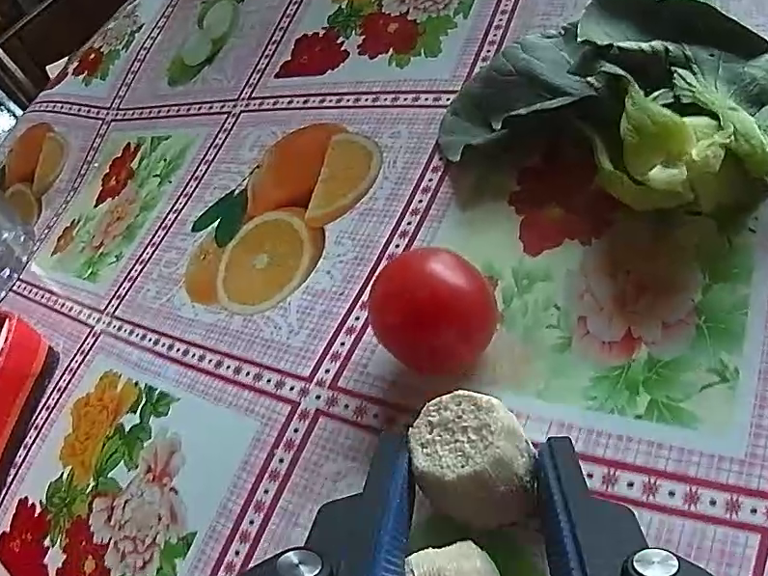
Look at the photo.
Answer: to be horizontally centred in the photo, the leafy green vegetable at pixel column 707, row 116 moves left.
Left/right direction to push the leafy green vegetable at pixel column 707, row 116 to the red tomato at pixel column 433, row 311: left.
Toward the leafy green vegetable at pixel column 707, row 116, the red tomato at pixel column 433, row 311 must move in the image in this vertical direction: up.
